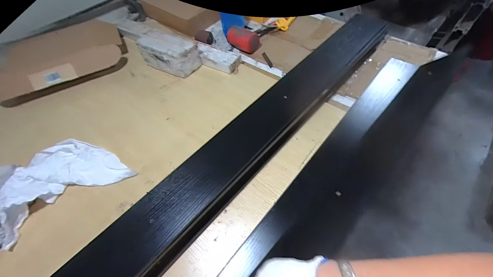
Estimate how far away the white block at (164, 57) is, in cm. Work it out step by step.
Edges: (136, 42), (201, 64)
Physical size ≈ 26.3 cm
Apparent size = √((201 − 136)² + (64 − 42)²) = 69 px
Focal length ≈ 210 px
Distance = focal length × physical size ÷ apparent size = 210 × 26.3 ÷ 69 = 80.0 cm
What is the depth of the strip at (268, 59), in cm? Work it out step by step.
Edges: (262, 52), (272, 67)
Physical size ≈ 7.0 cm
Apparent size = √((272 − 262)² + (67 − 52)²) = 18 px
Distance = focal length × physical size ÷ apparent size = 210 × 7.0 ÷ 18 = 81.7 cm
